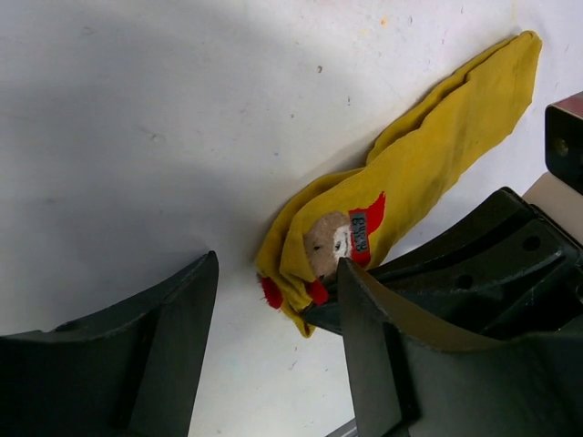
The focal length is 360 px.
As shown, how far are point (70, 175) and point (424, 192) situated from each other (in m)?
0.194

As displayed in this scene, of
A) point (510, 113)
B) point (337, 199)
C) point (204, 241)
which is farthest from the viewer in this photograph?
point (510, 113)

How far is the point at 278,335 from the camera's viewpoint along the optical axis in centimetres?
20.8

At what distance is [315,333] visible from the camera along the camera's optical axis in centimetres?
23.6

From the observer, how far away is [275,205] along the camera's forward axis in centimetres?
16.5

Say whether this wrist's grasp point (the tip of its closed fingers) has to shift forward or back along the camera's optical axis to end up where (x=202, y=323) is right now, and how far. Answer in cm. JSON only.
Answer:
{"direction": "back", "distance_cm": 2.0}

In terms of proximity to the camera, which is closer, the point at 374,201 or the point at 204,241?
the point at 204,241

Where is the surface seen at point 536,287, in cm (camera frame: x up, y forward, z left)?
(-3.0, 15.8, -11.0)

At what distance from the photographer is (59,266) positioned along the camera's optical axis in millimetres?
112

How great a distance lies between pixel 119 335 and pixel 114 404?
0.52 inches

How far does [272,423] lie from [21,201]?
218 millimetres

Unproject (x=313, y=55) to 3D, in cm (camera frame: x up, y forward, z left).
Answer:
(6.7, 14.5, -1.0)

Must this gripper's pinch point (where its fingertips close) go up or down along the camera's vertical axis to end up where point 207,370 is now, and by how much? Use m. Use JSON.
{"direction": "down", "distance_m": 0.058}

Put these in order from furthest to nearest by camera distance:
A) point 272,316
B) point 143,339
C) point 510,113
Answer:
point 510,113 > point 272,316 > point 143,339

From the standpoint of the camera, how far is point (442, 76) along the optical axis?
8.43 inches

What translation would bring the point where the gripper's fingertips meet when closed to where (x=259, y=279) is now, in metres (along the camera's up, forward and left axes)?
(-0.011, 0.027, 0.009)

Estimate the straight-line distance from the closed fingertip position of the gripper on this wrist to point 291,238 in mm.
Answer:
18

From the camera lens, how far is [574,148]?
0.166m

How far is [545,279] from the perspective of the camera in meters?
0.155

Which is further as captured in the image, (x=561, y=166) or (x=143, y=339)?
(x=561, y=166)

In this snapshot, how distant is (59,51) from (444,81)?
0.199m

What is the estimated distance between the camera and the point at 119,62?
10.1cm

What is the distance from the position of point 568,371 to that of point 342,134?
6.08 inches

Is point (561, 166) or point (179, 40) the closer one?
point (179, 40)

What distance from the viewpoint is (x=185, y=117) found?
0.120 meters

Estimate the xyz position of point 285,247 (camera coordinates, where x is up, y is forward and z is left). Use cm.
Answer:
(-1.2, 16.4, 0.2)

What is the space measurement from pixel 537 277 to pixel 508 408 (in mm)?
146
